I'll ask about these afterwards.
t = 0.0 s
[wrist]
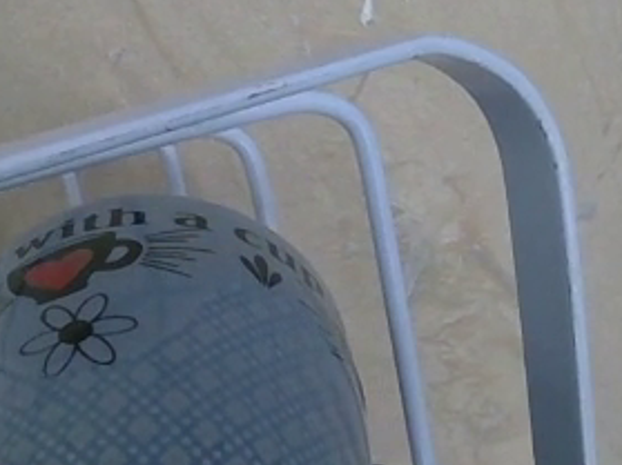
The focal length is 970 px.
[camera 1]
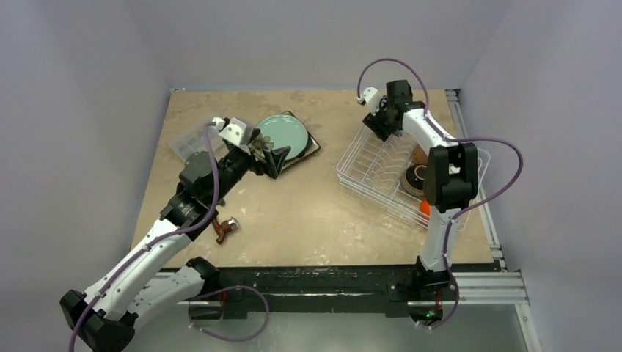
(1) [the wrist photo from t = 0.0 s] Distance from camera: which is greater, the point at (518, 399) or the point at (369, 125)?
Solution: point at (518, 399)
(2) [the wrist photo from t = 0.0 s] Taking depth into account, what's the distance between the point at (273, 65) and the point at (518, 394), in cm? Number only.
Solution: 12.0
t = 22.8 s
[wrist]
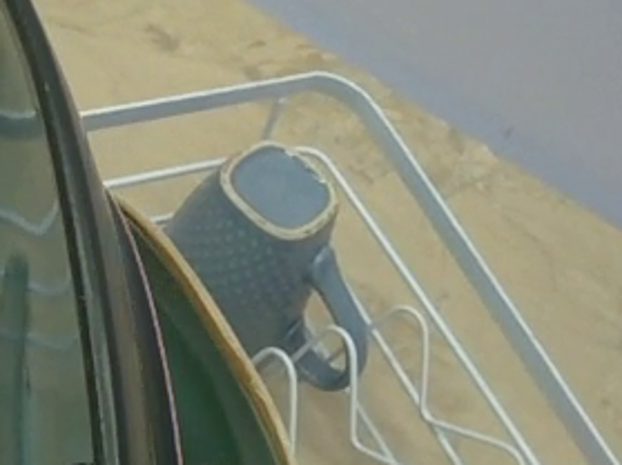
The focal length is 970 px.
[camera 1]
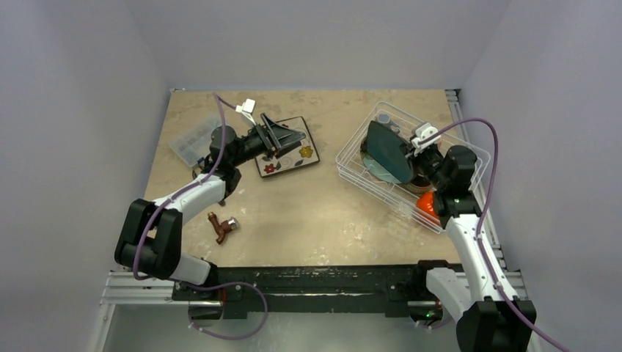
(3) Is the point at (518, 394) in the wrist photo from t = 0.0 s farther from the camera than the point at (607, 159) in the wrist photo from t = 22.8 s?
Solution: No.
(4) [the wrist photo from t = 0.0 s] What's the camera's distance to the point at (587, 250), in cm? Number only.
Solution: 28.4
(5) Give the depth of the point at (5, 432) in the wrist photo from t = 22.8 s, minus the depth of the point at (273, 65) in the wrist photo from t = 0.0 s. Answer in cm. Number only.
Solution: -3.4
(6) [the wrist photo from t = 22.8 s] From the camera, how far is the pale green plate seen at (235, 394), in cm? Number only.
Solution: 18.4
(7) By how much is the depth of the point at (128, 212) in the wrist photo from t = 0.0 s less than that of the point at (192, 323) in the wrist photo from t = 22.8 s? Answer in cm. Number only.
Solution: 5.2
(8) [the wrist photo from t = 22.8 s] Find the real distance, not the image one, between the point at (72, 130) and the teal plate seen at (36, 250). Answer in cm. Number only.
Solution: 4.5
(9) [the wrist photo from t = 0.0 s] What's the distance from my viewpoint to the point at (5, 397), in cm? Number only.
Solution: 10.7
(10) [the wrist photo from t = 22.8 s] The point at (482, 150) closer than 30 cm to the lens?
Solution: No.
